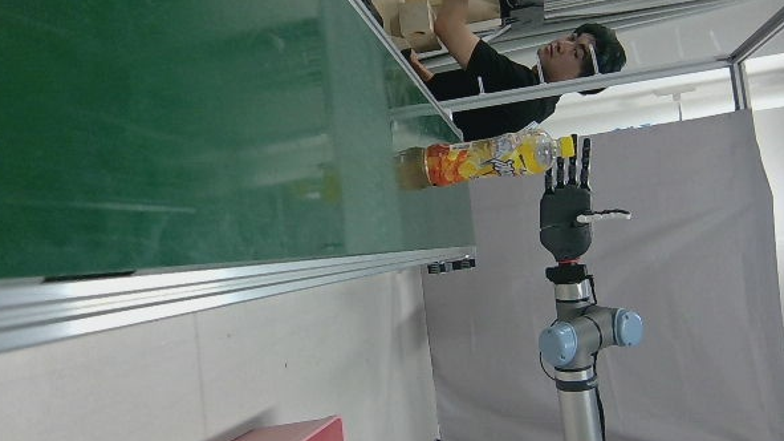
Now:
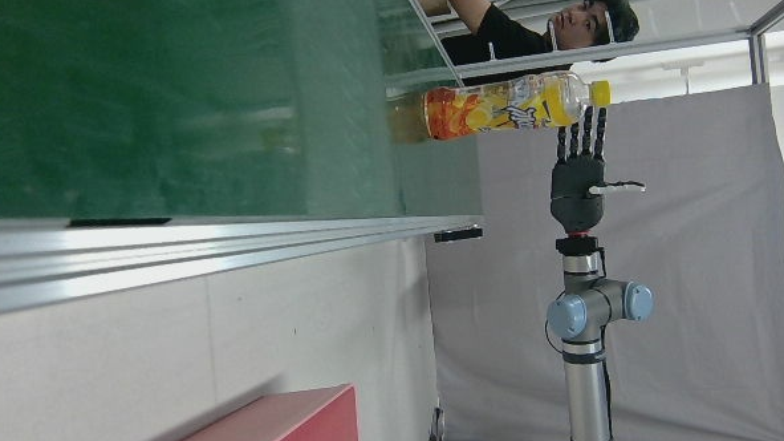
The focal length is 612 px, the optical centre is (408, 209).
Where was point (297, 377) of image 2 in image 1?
[288, 410]
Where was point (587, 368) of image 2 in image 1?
[579, 395]
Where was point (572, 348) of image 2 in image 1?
[564, 376]
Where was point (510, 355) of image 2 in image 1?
[508, 384]
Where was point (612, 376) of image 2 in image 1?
[607, 403]
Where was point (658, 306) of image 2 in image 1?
[653, 331]
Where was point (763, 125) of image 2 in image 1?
[747, 150]
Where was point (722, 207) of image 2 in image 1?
[711, 232]
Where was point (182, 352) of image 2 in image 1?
[172, 388]
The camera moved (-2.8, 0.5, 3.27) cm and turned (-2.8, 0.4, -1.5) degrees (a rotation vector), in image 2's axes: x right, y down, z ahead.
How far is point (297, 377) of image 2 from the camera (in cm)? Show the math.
In image 1: (288, 410)
Lens distortion: small
Corrected for the turn = (288, 410) rotated by (2.8, -0.4, 1.5) degrees = (281, 374)
Shift in x = 281 - 297 = -16 px
Pixels from centre = 281 - 408 = -127 px
Depth = (focal length · move right - pixels from centre · move ahead) / shift = (612 · (-2.8) - (-127) · 3.27) / (-16) = (-1713.6 - (-415.29)) / (-16) = -1298.31 / (-16) = 81.1 cm
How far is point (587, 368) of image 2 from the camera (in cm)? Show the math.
In image 1: (579, 395)
Lens distortion: small
Corrected for the turn = (579, 395) rotated by (2.8, -0.4, 1.5) degrees = (568, 367)
Shift in x = 568 - 587 = -19 px
Pixels from centre = 568 - 408 = 160 px
Depth = (focal length · move right - pixels from centre · move ahead) / shift = (612 · (-2.8) - 160 · 3.27) / (-19) = (-1713.6 - 523.2) / (-19) = -2236.8 / (-19) = 117.7 cm
